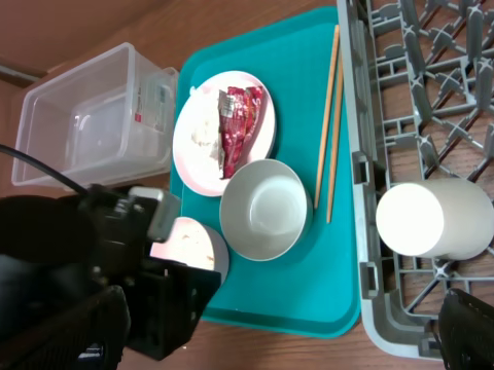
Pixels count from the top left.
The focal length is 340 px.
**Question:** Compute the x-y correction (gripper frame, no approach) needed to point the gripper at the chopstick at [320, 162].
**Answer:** 4.5 cm right; 7.6 cm down

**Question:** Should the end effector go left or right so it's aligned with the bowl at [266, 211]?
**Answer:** Left

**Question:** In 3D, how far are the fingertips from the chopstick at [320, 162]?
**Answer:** 32.5 cm

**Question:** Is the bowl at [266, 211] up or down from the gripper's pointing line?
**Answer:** Down

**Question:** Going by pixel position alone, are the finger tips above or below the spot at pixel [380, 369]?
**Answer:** Above

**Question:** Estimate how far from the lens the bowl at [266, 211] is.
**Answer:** 43.8 cm

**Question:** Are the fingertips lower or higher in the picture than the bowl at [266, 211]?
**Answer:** Lower

